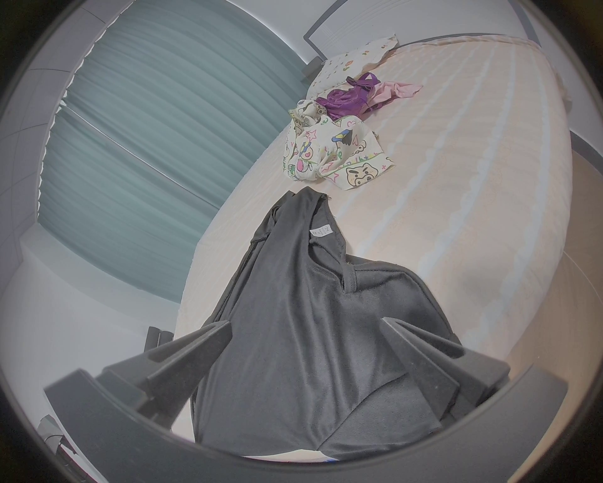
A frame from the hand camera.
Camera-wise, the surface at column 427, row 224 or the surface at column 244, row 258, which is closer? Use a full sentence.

From the camera's viewpoint, the closer of the surface at column 427, row 224 and the surface at column 244, row 258 is the surface at column 427, row 224.

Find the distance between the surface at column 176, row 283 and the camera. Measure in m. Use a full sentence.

The distance from the camera to the surface at column 176, row 283 is 1.87 meters.

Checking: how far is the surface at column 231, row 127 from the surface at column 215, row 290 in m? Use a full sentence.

The direct distance between the surface at column 231, row 127 and the surface at column 215, row 290 works out to 1.47 meters.

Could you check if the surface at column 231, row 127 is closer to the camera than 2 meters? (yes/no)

Yes.

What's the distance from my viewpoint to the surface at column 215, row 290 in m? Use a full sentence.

The z-distance from the camera to the surface at column 215, row 290 is 0.48 meters.

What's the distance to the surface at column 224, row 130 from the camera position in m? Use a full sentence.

The distance between the camera and the surface at column 224, row 130 comes out to 1.23 meters.

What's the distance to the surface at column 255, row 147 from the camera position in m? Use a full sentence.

The surface at column 255, row 147 is at a depth of 1.42 meters.

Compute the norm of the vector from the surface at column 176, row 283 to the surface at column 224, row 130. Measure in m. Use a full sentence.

The vector from the surface at column 176, row 283 to the surface at column 224, row 130 has a length of 1.99 meters.

